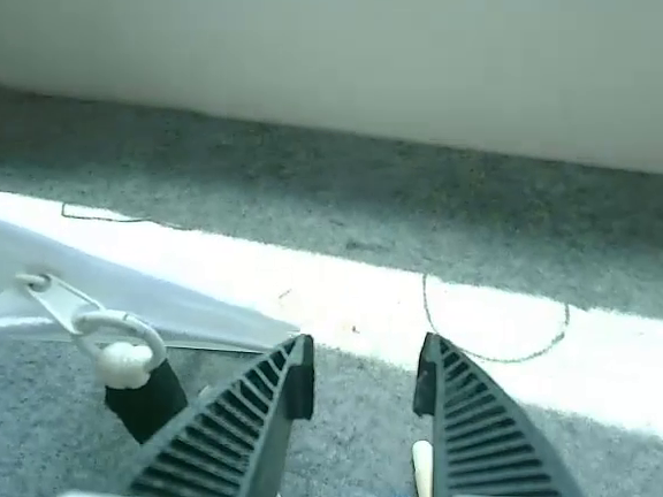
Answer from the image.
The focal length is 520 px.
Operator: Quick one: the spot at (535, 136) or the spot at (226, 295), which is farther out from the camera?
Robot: the spot at (535, 136)
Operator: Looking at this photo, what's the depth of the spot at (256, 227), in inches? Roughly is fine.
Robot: around 16 inches
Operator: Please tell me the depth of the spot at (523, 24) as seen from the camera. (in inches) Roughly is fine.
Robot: around 14 inches
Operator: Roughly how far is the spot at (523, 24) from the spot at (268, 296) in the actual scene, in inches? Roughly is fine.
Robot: around 10 inches
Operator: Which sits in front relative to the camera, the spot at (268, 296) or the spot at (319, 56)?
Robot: the spot at (268, 296)
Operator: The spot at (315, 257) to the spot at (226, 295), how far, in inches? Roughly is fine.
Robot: around 3 inches
